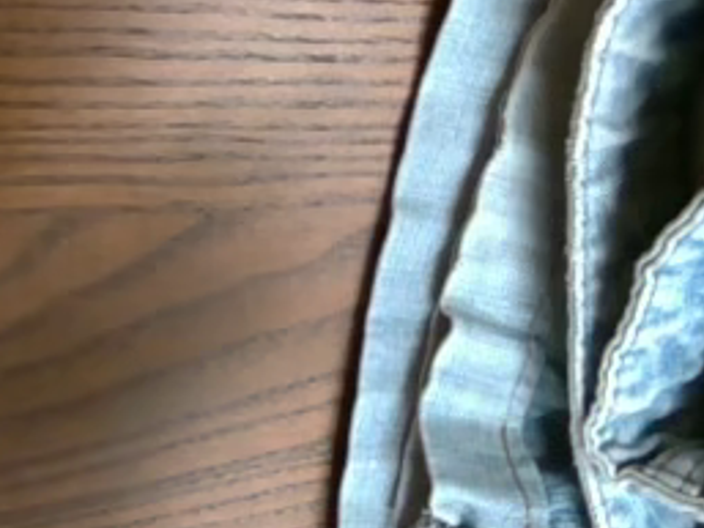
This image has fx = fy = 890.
The spot at (26,367) is at a depth of 0.206 m.
From the look of it, the spot at (310,181) is 0.211 m from the camera.
The distance between the lens and the spot at (497,15) is 0.210 m.
The distance between the lens and the spot at (157,83) is 0.198 m.
The z-distance from the camera to the spot at (530,266) is 0.220 m.
In this image, the depth of the spot at (261,387) is roughly 0.220 m.
The spot at (275,425) appears at a camera distance of 0.224 m.
